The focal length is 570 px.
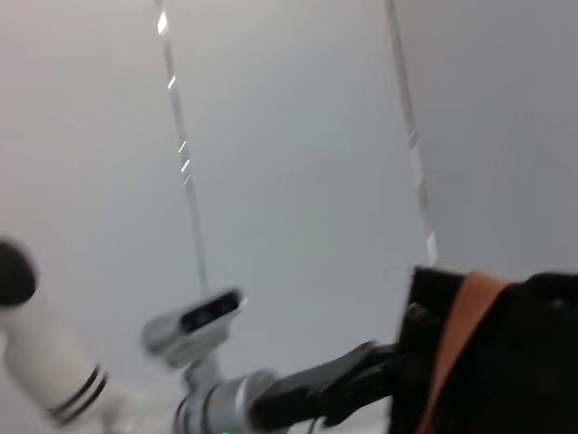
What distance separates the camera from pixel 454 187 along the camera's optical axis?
0.930m

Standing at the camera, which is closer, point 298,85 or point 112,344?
point 112,344

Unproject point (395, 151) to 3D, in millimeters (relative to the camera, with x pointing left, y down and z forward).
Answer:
(-189, -116, 1008)

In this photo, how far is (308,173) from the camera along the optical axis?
37.71 inches

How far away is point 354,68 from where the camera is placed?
100.4cm

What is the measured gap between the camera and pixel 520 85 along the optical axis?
77.8cm

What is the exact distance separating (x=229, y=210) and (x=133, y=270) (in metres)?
0.172

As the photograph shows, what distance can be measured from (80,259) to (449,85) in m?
0.629

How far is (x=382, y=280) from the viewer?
97.1 cm

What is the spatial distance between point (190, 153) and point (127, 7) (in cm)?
25.1

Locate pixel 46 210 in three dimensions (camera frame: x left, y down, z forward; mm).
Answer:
(350, -9, 834)

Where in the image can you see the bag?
(518,367)

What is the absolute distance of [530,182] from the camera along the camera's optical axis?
2.548 ft

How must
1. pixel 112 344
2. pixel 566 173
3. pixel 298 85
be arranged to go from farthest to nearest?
pixel 298 85 > pixel 112 344 > pixel 566 173

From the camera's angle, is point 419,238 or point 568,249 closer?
point 568,249

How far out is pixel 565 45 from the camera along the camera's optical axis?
708 millimetres

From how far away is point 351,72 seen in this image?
1.002 meters

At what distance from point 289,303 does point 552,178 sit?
1.414ft
